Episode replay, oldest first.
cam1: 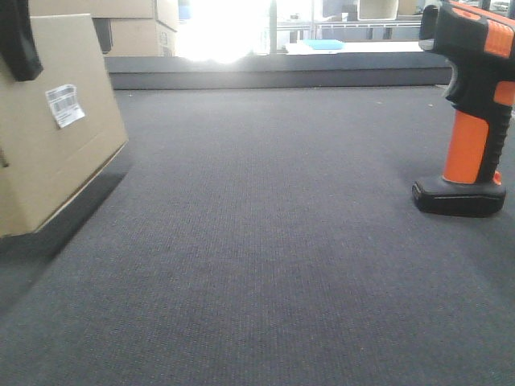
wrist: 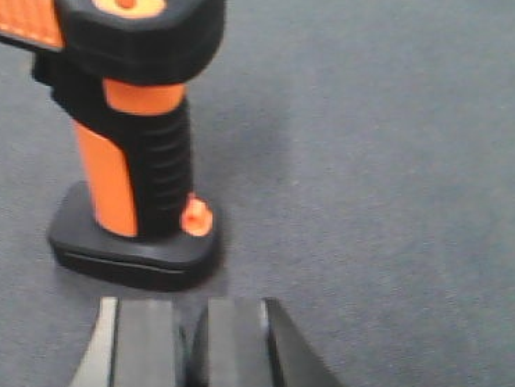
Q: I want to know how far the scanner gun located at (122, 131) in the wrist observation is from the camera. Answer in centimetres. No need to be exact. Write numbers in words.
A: Twenty-five centimetres
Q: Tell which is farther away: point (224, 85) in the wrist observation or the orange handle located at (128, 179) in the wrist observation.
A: Point (224, 85) in the wrist observation
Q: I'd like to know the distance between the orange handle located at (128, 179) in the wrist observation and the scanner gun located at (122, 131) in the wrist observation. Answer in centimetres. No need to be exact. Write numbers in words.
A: Three centimetres
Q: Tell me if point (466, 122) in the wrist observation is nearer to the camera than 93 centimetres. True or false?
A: True
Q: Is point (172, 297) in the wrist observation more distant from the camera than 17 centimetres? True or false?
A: True
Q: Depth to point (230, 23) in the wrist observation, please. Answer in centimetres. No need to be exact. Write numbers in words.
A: Forty-four centimetres
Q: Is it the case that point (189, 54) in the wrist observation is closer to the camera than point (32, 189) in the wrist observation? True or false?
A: True
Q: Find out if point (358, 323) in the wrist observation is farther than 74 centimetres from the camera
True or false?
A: False
